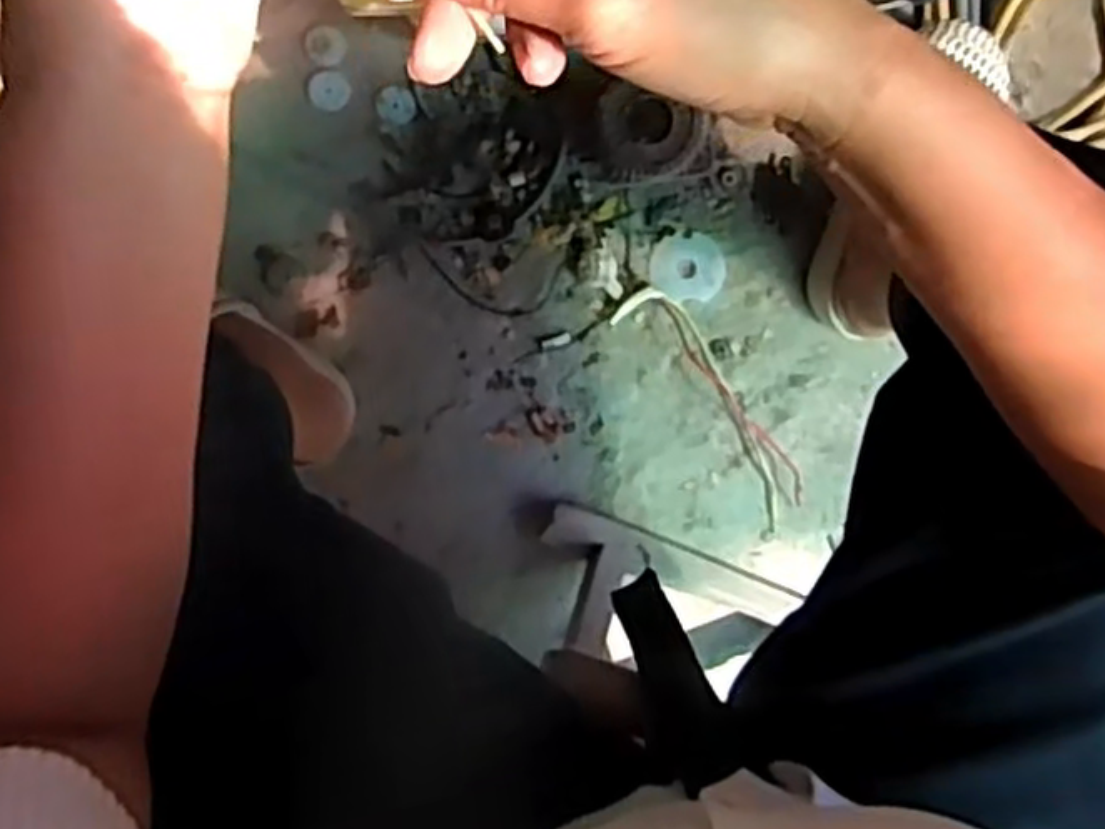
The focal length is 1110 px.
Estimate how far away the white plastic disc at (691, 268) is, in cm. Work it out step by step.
Endpoints: (645, 269), (727, 269)
True size ≈ 6.5 cm
Size in the image = 727 - 645 = 82 px
Distance = focal length * true size / size in the image = 1110 * 6.5 / 82 = 88.0 cm
